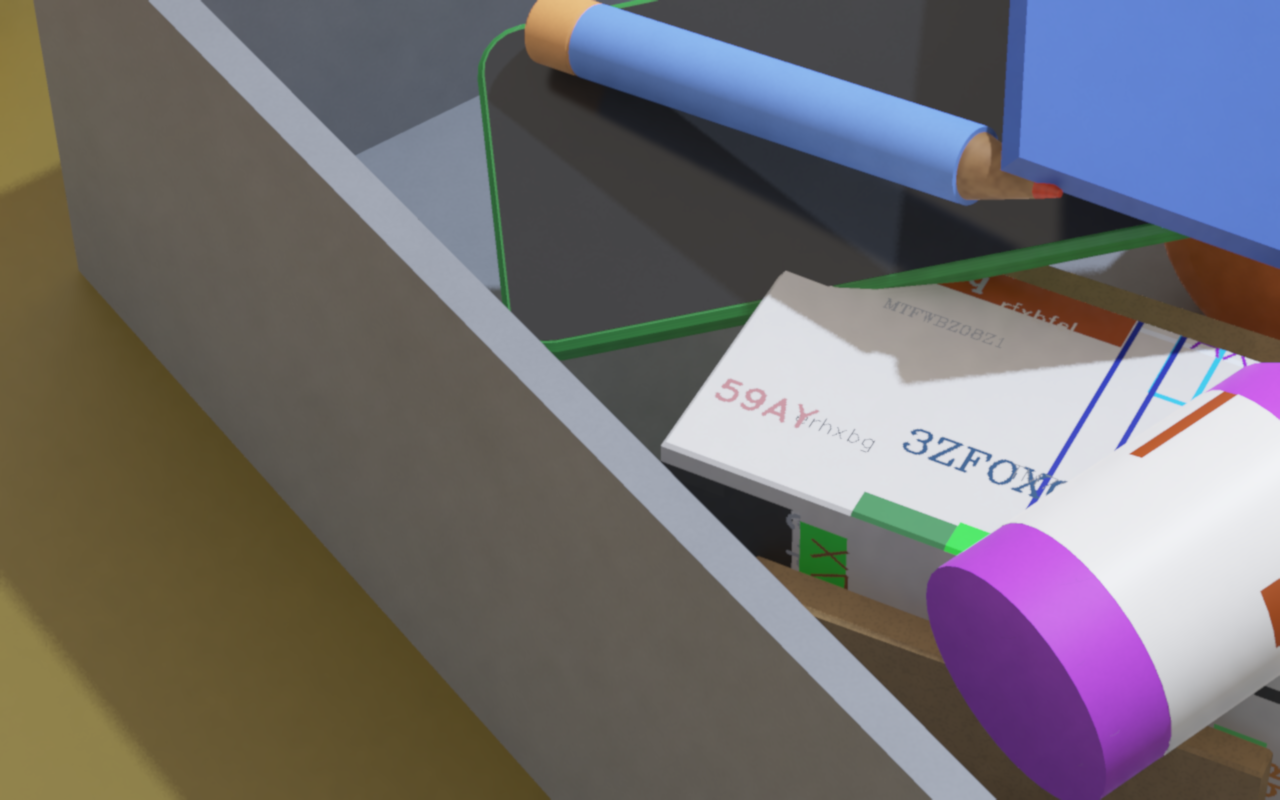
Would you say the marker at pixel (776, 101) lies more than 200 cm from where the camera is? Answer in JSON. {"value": false}
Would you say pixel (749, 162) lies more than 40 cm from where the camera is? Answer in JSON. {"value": true}
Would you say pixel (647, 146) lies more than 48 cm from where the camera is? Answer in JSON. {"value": true}
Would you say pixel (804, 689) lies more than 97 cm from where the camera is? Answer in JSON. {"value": false}
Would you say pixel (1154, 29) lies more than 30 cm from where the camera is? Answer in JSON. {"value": true}
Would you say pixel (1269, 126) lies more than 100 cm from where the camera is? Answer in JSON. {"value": false}
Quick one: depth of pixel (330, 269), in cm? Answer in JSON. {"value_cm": 74.3}
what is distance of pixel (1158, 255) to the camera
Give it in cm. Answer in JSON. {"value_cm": 87.4}
